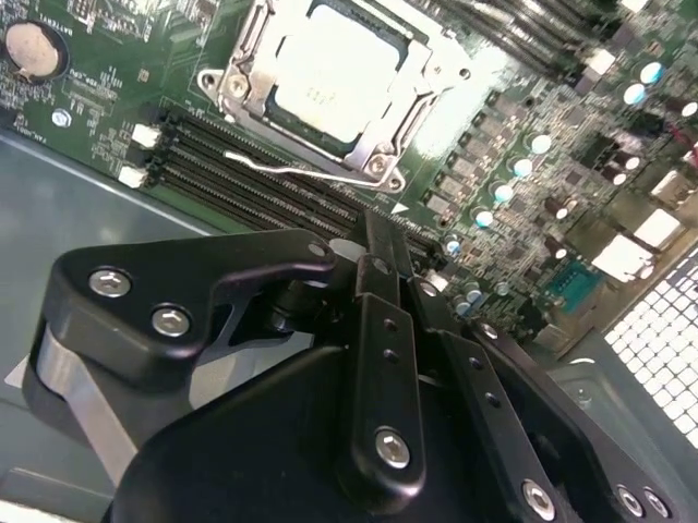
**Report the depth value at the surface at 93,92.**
189 mm.

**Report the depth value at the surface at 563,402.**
100 mm.

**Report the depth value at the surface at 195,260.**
85 mm.

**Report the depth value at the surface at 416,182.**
209 mm.

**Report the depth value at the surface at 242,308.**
96 mm.

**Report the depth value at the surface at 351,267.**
122 mm.

